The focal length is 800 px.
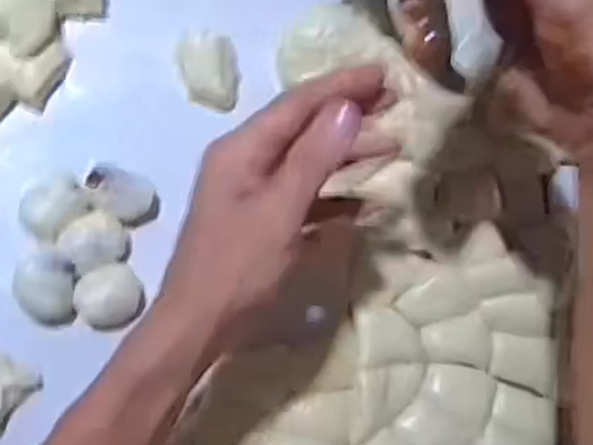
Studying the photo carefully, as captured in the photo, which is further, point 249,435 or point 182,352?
point 249,435

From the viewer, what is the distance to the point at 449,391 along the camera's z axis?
521 mm

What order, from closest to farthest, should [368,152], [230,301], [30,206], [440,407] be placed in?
1. [230,301]
2. [368,152]
3. [30,206]
4. [440,407]

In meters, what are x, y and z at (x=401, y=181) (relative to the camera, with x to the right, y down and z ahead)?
(0.066, -0.026, 0.515)

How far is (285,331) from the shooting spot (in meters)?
0.505

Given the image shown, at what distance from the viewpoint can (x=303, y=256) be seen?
20.19 inches

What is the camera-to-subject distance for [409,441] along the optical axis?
506 millimetres

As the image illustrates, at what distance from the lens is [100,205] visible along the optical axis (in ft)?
1.562

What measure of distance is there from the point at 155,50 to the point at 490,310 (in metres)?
0.273

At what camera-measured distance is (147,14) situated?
0.510 m

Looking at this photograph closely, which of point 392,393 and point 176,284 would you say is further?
point 392,393

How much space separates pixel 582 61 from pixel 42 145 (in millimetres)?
317

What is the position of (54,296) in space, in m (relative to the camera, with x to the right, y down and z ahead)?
(-0.143, 0.044, 0.464)

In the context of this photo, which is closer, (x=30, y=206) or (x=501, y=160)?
(x=30, y=206)

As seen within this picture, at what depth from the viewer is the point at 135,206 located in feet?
1.591

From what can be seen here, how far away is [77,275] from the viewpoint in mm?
469

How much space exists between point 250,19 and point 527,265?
241 millimetres

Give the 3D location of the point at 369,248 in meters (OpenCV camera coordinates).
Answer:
(0.046, 0.016, 0.511)

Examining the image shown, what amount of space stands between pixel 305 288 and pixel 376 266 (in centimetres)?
4.7

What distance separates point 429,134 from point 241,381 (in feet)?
0.644

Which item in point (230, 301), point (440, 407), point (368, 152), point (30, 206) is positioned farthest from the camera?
point (440, 407)

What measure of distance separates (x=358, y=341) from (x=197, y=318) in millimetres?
181

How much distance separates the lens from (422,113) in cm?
51.8
